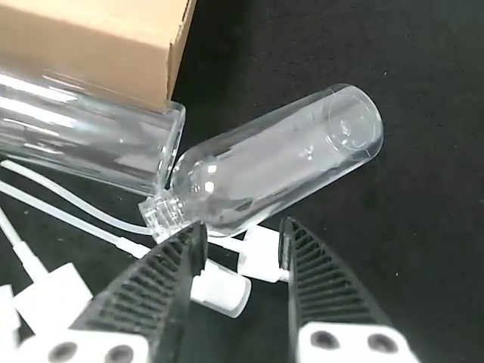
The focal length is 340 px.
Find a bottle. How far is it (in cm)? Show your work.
Position in the image: (247, 173)
Opposite edges: (146, 224), (376, 109)
Size in pixels = sqrt((376 - 146)**2 + (224 - 109)**2) = 257 px
Real size ~ 11.4 cm
Depth = focal length * real size / size in pixels = 340 * 11.4 / 257 = 15.1 cm
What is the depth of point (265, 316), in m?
0.158
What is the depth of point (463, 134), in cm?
20.6
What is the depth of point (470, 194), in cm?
19.6
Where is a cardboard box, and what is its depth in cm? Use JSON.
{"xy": [119, 47], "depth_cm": 13.2}
